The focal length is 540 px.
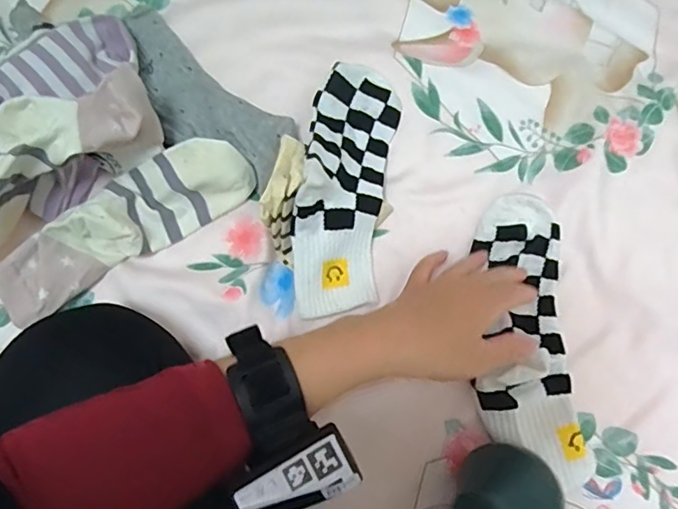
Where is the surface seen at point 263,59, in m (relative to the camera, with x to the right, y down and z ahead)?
(-0.071, -0.183, 0.498)

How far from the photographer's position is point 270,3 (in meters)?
0.512

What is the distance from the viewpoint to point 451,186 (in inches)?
18.81

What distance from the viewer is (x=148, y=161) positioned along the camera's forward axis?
1.464 ft

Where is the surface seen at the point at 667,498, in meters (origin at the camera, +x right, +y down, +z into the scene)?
(0.247, 0.183, 0.410)

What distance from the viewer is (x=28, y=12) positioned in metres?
0.461

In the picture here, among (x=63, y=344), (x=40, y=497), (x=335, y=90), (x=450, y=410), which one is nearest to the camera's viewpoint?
(x=40, y=497)

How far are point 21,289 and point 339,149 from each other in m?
0.279

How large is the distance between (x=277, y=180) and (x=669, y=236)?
332 mm

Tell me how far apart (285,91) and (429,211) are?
172mm

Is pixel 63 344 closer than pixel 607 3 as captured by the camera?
Yes

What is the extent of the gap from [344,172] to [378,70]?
119 mm

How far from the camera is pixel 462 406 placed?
0.431 metres

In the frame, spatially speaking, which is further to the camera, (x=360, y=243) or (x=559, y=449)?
(x=360, y=243)

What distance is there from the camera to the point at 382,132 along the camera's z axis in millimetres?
485

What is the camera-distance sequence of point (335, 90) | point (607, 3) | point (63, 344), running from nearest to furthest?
point (63, 344), point (335, 90), point (607, 3)

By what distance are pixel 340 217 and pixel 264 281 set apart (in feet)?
0.276

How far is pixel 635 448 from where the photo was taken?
1.373ft

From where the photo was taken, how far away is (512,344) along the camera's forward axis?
380 millimetres

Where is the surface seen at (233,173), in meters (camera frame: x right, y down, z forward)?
(-0.089, -0.069, 0.448)

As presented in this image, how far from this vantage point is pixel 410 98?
49.5 centimetres

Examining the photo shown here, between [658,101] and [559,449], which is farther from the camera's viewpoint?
[658,101]

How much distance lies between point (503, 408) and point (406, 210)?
7.09 inches
